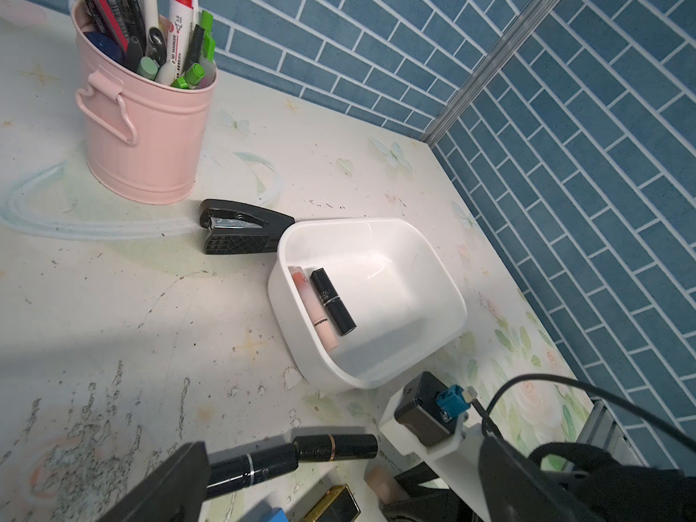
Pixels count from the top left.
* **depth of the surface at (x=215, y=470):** 192 mm
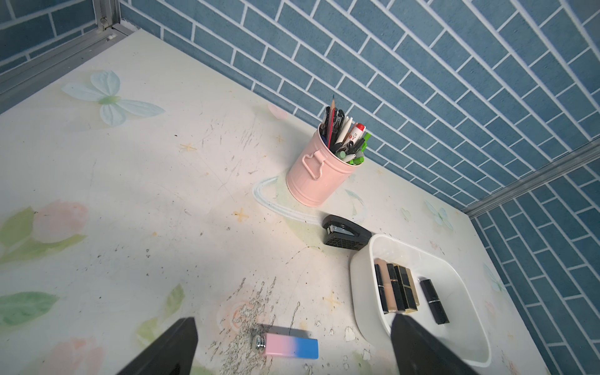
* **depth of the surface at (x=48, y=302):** 183 mm
